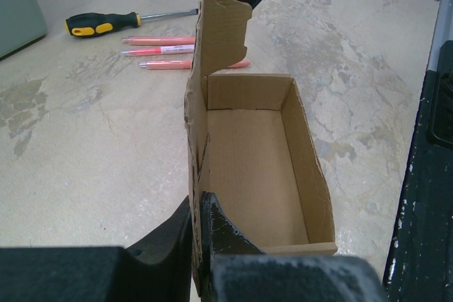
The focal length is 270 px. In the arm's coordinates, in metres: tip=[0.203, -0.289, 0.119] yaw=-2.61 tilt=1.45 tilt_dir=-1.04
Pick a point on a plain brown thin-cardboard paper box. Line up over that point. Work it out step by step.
Plain brown thin-cardboard paper box: at (253, 163)
Where the gripper would land: (208, 250)
Gap right in the image ≈ 0.046 m
Gap up in the image ≈ 0.087 m
Image right, in the arm's axes = (cos(yaw), sin(yaw)) = (cos(-2.61), sin(-2.61)) = (-0.862, -0.507)
Image up, in the arm's axes = (-sin(yaw), cos(yaw)) = (0.507, -0.862)
Move = gap right * image right + gap up * image up = 0.046 * (-0.862, -0.507) + 0.087 * (0.507, -0.862) = (0.004, -0.098) m
Target = tip + move = (0.203, -0.289) + (0.004, -0.098) = (0.207, -0.387) m
Distance to move = sqrt(0.004^2 + (-0.098)^2) = 0.098 m
Lined up to begin with (within 0.02 m)? 0.098 >= 0.02, so no
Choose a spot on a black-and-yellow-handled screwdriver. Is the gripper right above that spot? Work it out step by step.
Black-and-yellow-handled screwdriver: at (92, 24)
Where the gripper would land: (208, 250)
Gap right in the image ≈ -0.163 m
Gap up in the image ≈ 0.295 m
Image right, in the arm's axes = (cos(yaw), sin(yaw)) = (cos(-2.61), sin(-2.61)) = (-0.862, -0.507)
Image up, in the arm's axes = (-sin(yaw), cos(yaw)) = (0.507, -0.862)
Move = gap right * image right + gap up * image up = -0.163 * (-0.862, -0.507) + 0.295 * (0.507, -0.862) = (0.290, -0.172) m
Target = tip + move = (0.203, -0.289) + (0.290, -0.172) = (0.493, -0.461) m
Distance to move = sqrt(0.290^2 + (-0.172)^2) = 0.337 m
Lined up (within 0.02 m)? 0.337 >= 0.02, so no
